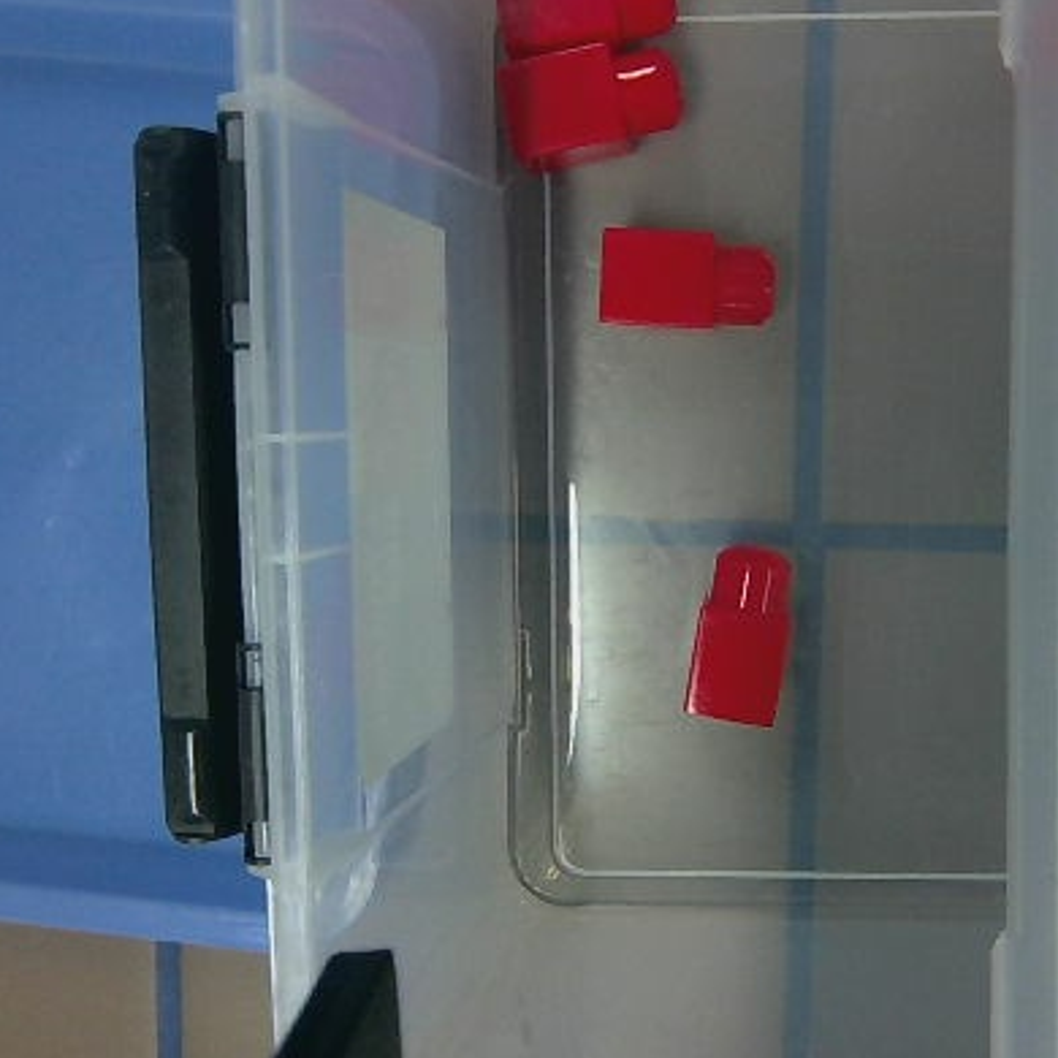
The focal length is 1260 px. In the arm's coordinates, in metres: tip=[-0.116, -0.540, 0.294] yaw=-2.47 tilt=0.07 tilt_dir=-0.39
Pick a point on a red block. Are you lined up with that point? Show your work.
Red block: at (744, 617)
Spot straight below the gripper: (747, 652)
Gap right in the picture ≈ -0.001 m
Gap up in the picture ≈ 0.011 m
Picture right, in the arm's axes = (cos(yaw), sin(yaw)) = (cos(-2.47), sin(-2.47)) = (-0.783, -0.622)
Picture up, in the arm's axes = (-sin(yaw), cos(yaw)) = (0.622, -0.783)
Move = gap right × picture right + gap up × picture up = -0.001 × (-0.783, -0.622) + 0.011 × (0.622, -0.783) = (0.008, -0.008) m
Goal = tip + move = (-0.116, -0.540) + (0.008, -0.008) = (-0.108, -0.548) m
Distance to move = √(0.008² + (-0.008)²) = 0.011 m
Lined up (within 0.02 m)? 0.011 < 0.02, so yes
